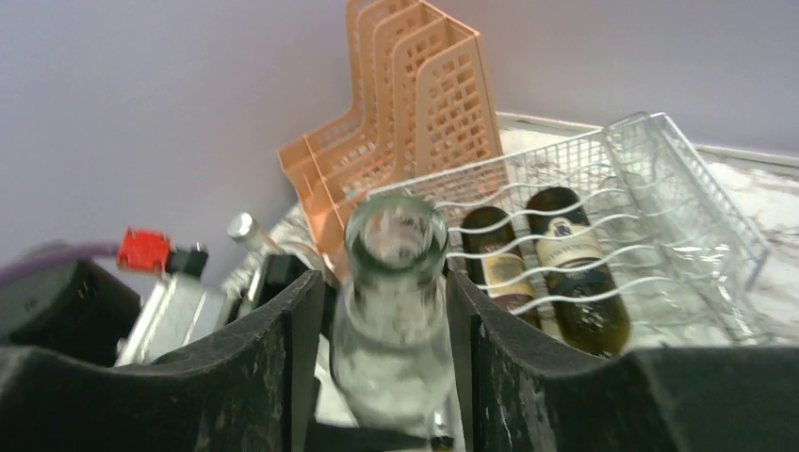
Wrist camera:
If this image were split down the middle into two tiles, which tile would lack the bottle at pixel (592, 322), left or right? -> left
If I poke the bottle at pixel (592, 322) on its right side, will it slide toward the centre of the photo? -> yes
